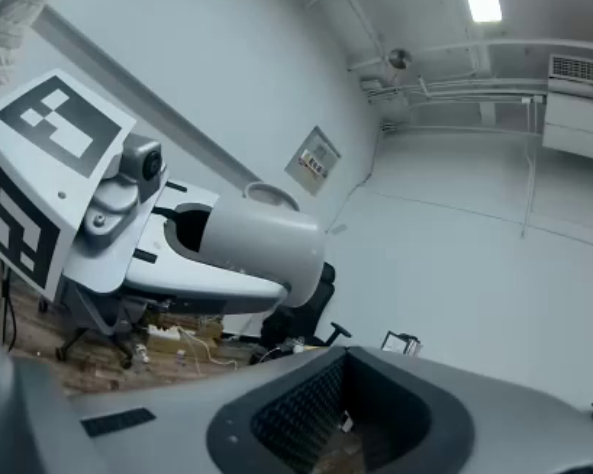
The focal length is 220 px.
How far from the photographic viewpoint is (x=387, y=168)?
7.570ft

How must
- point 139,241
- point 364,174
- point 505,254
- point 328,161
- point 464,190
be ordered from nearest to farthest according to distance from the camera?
1. point 139,241
2. point 505,254
3. point 464,190
4. point 328,161
5. point 364,174

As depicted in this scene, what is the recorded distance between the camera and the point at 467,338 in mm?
1126

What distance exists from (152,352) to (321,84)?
2.531 metres

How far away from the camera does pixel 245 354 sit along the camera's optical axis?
5.921ft

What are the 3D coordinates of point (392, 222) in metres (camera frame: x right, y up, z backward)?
(0.916, 0.146, -1.975)

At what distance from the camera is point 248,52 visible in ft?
4.714

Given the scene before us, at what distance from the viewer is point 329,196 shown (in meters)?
2.253

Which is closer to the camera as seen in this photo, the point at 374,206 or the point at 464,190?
the point at 464,190

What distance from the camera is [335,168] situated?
2.223 metres

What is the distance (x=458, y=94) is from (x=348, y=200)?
5.131 feet

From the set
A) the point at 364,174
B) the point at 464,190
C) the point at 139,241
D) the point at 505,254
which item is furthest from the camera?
the point at 364,174

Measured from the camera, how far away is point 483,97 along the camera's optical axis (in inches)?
51.19

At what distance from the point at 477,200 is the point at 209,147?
2.184 meters

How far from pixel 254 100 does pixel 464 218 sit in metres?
1.951

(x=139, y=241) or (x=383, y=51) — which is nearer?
(x=139, y=241)

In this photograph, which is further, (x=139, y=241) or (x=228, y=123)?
(x=228, y=123)

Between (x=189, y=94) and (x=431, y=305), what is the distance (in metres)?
2.301

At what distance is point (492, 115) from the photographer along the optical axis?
1.414 meters

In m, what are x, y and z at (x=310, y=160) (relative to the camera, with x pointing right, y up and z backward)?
(0.123, 0.730, -2.030)

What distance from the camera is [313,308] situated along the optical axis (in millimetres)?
1848

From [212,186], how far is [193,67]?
0.857 metres

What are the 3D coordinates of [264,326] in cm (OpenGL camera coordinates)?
(-24.4, -64.4, -153.3)
